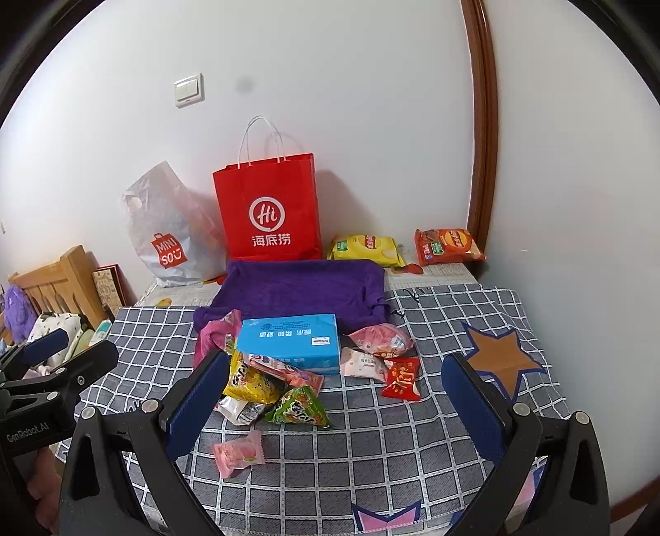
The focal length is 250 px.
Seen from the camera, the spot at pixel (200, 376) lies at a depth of 3.2 inches.
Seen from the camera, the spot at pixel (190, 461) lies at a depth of 9.2 inches.
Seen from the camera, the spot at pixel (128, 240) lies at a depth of 26.3 inches.
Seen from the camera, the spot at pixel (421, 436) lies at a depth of 10.6 inches.
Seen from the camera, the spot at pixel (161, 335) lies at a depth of 17.3 inches.
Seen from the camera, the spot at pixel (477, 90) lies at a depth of 18.4 inches.
